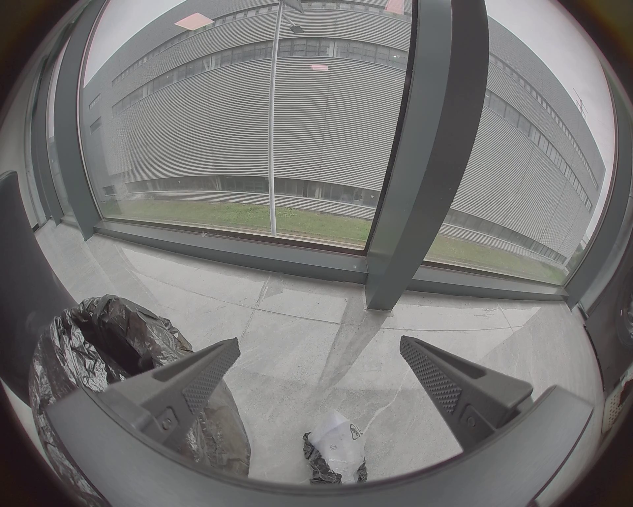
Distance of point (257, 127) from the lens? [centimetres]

That's 32.9 cm.

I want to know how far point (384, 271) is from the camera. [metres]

Around 0.321 m.

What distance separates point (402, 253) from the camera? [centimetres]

Approximately 28.7 cm.

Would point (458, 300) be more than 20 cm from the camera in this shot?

Yes

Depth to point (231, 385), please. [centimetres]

That's 23.8 cm.

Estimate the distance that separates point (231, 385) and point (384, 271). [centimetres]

It's about 35.7 cm.

